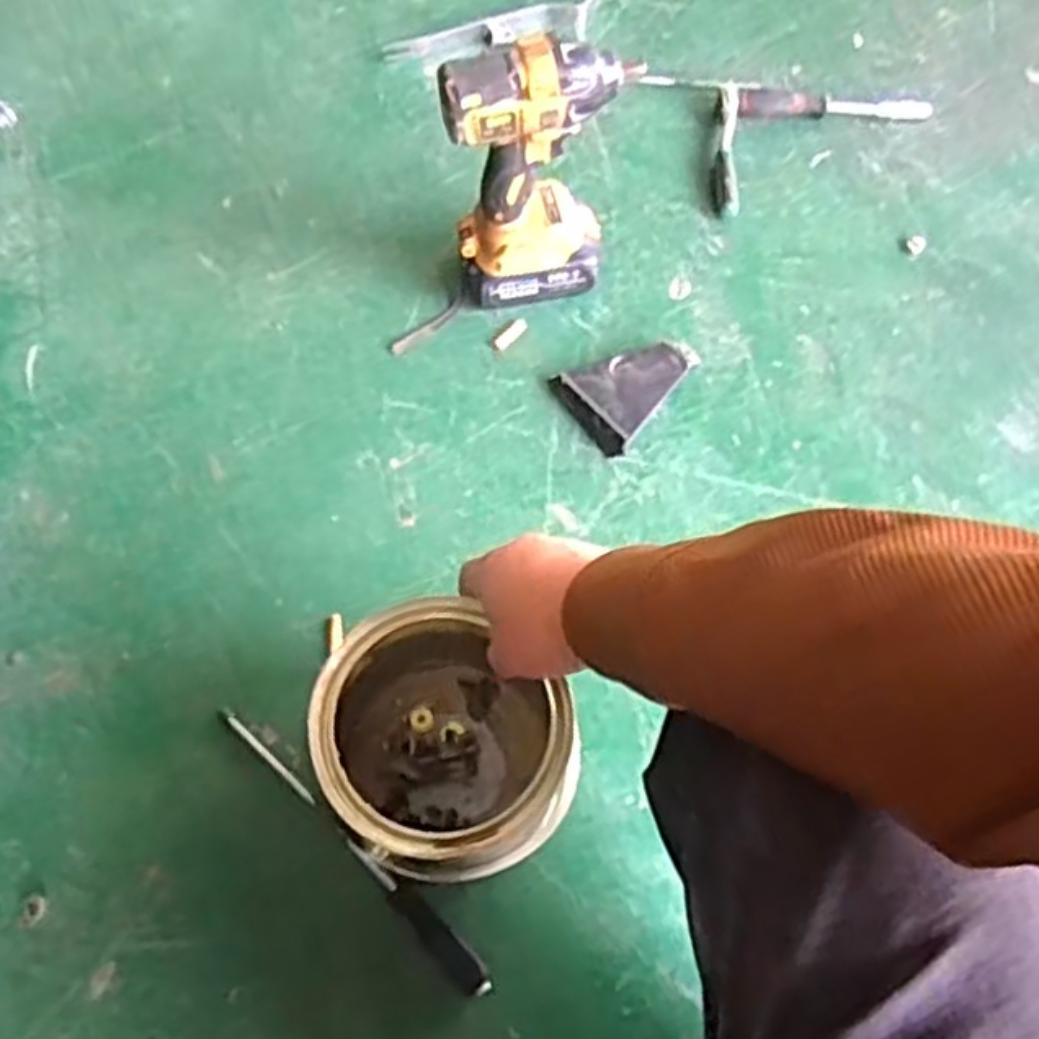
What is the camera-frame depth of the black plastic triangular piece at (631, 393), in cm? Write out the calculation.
Opposite edges: (585, 435), (687, 349)
Real size parallel to the image plane ≈ 11.5 cm
Size in the image = sqrt((687 - 585)^2 + (435 - 349)^2) = 133 px
Focal length ≈ 1040 px
Distance = focal length * real size / size in the image = 1040 * 11.5 / 133 = 89.9 cm
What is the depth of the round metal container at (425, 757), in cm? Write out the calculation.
Opposite edges: (441, 597), (441, 885)
Real size parallel to the image plane ≈ 19.6 cm
Size in the image = 885 - 597 = 288 px
Distance = focal length * real size / size in the image = 1040 * 19.6 / 288 = 70.8 cm
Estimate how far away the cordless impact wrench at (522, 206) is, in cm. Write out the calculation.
Opposite edges: (530, 34), (530, 303)
Real size parallel to the image plane ≈ 21.5 cm
Size in the image = 303 - 34 = 269 px
Distance = focal length * real size / size in the image = 1040 * 21.5 / 269 = 83.1 cm
